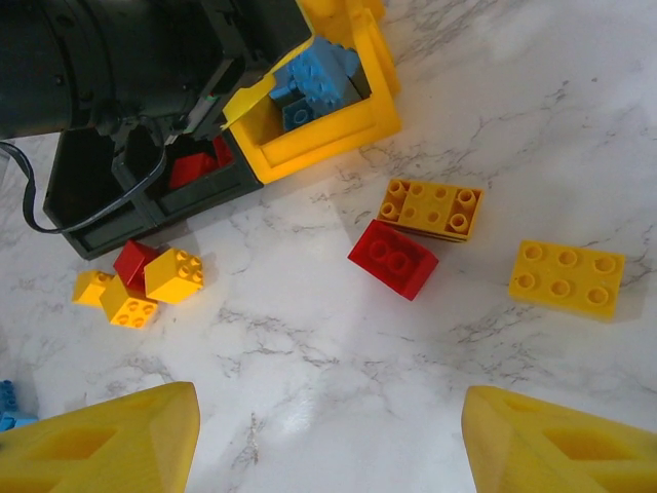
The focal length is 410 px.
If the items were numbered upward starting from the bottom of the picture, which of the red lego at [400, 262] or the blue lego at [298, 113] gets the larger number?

the blue lego

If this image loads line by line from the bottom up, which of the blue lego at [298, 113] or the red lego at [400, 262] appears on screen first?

the red lego

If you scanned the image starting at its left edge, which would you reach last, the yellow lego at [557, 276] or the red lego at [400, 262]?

the yellow lego

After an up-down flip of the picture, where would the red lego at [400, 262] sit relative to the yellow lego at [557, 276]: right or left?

left

